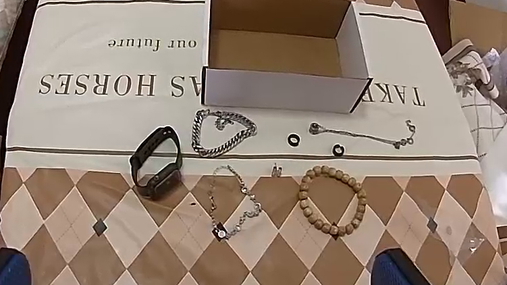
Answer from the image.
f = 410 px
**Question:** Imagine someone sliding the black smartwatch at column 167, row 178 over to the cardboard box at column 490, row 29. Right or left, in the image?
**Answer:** right

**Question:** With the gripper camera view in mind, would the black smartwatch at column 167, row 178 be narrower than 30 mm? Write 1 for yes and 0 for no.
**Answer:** 0

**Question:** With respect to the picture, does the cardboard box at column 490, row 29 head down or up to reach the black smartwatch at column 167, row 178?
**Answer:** down

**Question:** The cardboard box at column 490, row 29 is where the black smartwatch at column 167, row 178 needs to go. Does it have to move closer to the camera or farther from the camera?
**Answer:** farther

